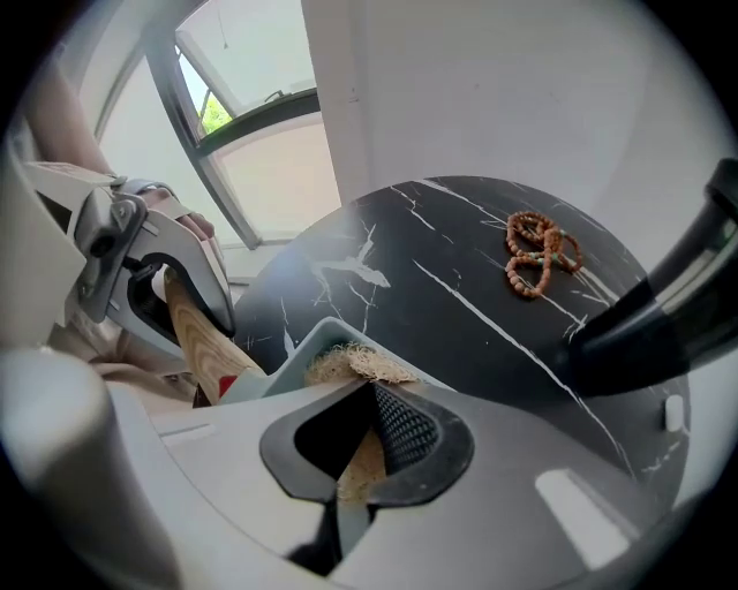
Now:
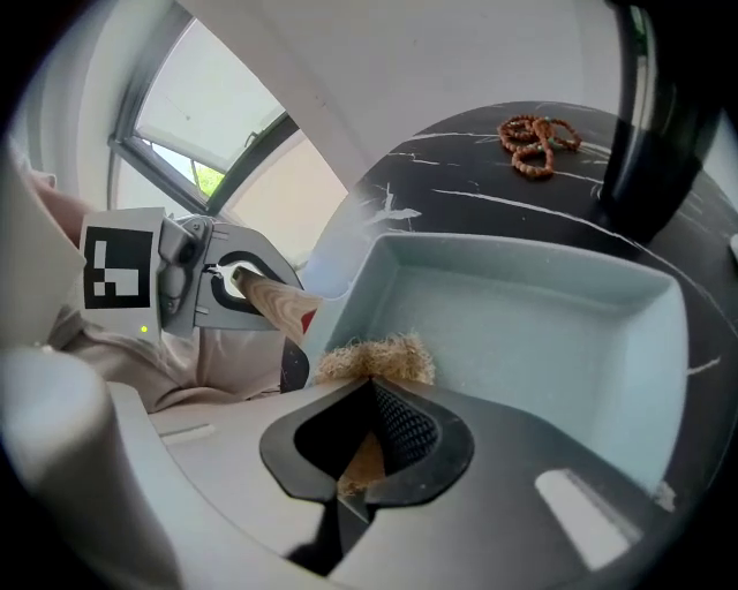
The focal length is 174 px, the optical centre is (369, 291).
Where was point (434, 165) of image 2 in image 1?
[428, 228]
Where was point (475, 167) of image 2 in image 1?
[467, 254]
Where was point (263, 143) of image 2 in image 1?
[283, 106]
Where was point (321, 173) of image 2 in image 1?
[324, 163]
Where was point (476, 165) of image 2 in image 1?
[469, 251]
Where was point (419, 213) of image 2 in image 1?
[388, 285]
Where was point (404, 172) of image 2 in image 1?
[395, 220]
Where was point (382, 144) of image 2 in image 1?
[392, 167]
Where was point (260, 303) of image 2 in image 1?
[180, 333]
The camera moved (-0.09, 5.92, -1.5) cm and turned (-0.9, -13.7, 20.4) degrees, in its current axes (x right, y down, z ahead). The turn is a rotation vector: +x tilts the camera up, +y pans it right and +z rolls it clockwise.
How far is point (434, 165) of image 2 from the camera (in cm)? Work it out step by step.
Same point in image 1: (428, 228)
Lens distortion: too large to triangulate
Estimated depth ≈ 19.4 cm
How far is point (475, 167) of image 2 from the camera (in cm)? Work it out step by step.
Same point in image 1: (467, 254)
Lens distortion: too large to triangulate
Estimated depth ≈ 15.8 cm
